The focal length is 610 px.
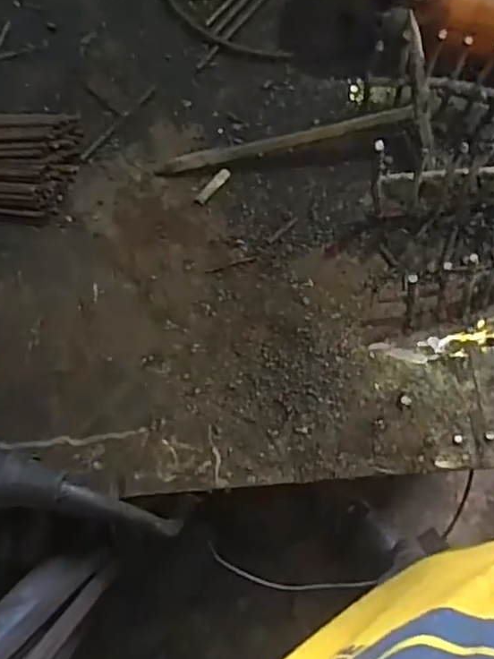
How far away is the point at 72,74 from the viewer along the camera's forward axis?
0.529m

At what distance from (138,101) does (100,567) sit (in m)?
0.920

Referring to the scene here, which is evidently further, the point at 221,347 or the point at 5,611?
the point at 5,611

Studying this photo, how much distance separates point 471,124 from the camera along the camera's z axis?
0.479 metres

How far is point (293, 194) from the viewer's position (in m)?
0.488

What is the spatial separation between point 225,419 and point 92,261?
0.538 feet

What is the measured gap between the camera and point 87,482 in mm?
460

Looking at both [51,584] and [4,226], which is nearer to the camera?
[4,226]

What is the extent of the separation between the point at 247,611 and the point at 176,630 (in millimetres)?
143

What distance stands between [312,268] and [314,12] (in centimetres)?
22.4

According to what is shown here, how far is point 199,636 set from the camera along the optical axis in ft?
4.112

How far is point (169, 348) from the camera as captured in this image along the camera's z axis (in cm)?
47.7

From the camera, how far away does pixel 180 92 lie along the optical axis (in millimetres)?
515

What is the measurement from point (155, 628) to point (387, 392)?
3.245ft

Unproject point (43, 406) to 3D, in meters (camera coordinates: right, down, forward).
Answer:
(-0.150, 0.057, 0.476)

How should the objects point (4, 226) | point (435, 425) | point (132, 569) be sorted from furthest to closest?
point (132, 569) → point (4, 226) → point (435, 425)

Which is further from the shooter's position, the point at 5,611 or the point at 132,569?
the point at 132,569

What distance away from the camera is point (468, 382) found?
17.33 inches

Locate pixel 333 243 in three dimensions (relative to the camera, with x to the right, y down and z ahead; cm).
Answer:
(6.9, -6.8, 47.7)

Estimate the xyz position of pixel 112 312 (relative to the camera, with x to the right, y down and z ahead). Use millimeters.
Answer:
(-103, -13, 489)

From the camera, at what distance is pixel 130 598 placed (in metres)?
1.210

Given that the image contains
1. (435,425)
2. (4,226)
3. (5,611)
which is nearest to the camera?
(435,425)

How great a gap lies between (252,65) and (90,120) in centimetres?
14.2
